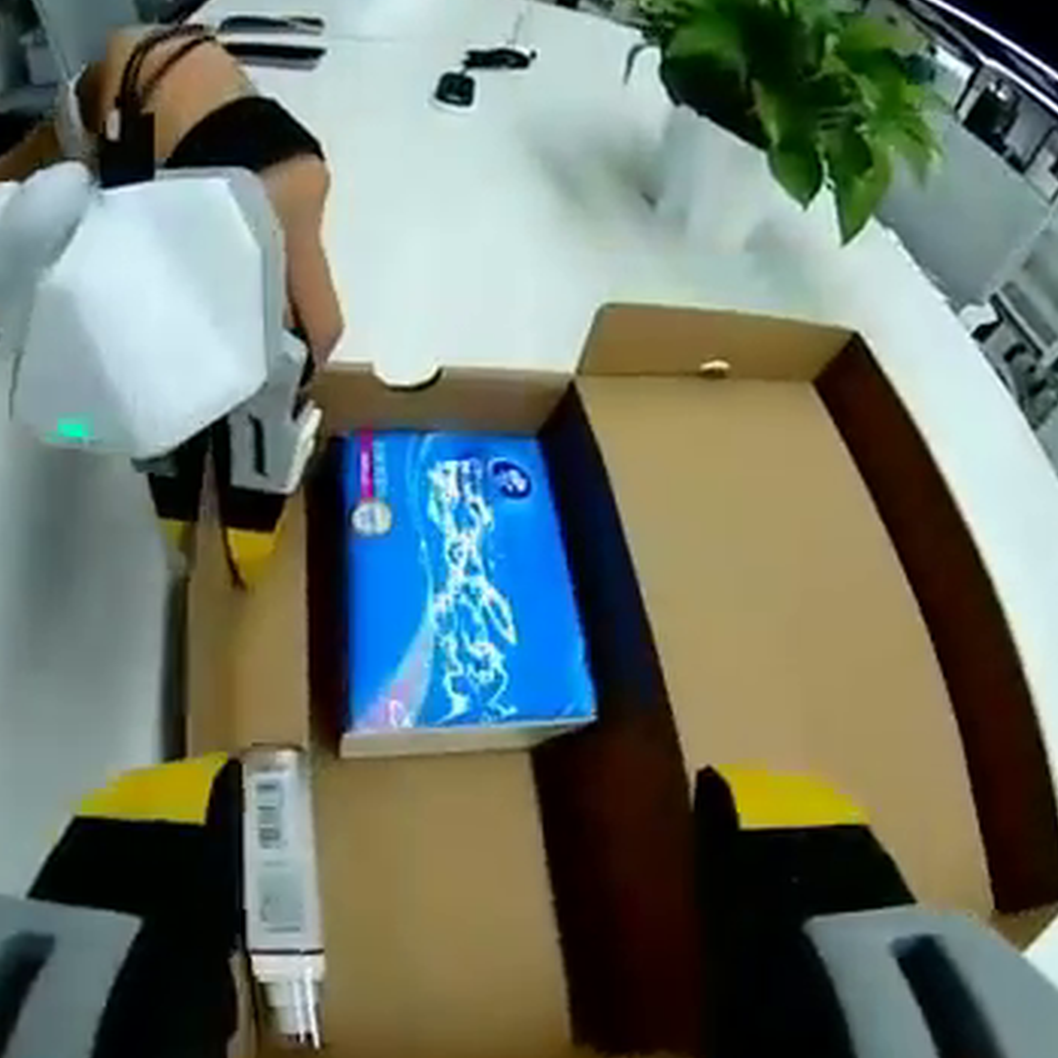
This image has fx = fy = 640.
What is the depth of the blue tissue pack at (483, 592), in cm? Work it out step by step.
True size ~ 9.1 cm
Edge pixels: (347, 592), (571, 592)
Size in pixels = 571 - 347 = 224 px
Depth = focal length * true size / size in pixels = 640 * 9.1 / 224 = 26.0 cm
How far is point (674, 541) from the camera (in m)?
0.241
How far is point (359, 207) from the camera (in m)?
0.500
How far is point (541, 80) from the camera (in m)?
0.823
